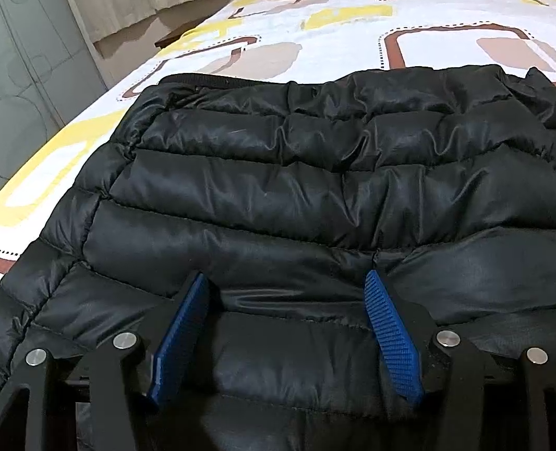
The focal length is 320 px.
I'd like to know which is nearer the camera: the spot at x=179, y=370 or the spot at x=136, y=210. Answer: The spot at x=179, y=370
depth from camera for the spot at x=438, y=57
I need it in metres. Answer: 0.302 metres
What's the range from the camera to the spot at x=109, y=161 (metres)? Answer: 0.156 metres
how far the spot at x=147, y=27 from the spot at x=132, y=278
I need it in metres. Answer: 2.107 metres
